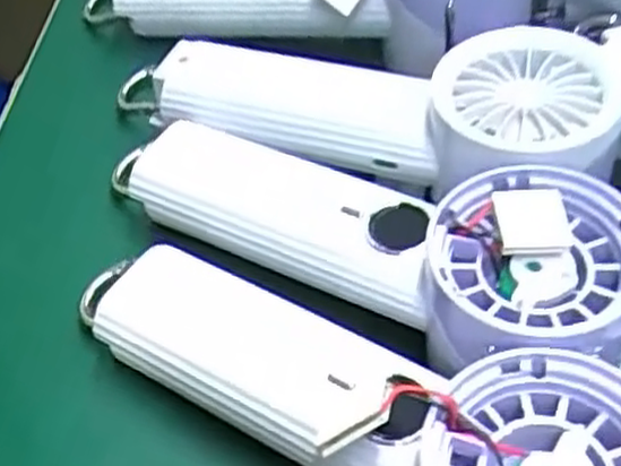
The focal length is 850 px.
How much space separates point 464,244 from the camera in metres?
0.25

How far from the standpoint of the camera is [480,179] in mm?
261

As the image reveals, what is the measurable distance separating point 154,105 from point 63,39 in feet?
0.21

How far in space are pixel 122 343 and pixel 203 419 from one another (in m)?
0.03

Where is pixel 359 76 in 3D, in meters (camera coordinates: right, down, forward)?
(0.019, -0.060, 0.325)

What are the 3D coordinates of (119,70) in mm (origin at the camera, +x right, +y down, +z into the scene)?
(-79, -67, 353)

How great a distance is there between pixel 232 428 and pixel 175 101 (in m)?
0.13

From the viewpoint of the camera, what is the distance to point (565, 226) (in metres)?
0.26

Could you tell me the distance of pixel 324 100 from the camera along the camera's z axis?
1.178 ft

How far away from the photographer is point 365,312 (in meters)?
0.28

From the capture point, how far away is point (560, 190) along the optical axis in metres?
0.25

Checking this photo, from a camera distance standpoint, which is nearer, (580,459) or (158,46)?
(580,459)

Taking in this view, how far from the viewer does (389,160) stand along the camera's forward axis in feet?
0.97

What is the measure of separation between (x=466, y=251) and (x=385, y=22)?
12.7 centimetres

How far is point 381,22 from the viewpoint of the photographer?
34.0 cm

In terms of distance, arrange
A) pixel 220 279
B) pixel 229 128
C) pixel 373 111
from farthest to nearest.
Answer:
pixel 373 111 → pixel 229 128 → pixel 220 279

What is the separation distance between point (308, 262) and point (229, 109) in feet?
0.23

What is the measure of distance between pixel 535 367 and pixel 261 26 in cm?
21.3

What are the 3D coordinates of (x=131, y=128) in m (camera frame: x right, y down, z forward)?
(-0.072, -0.042, 0.343)

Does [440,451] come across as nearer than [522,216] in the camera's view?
Yes

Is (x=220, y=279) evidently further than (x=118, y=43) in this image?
No

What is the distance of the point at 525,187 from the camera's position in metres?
0.26

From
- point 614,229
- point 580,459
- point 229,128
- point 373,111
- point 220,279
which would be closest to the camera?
point 580,459
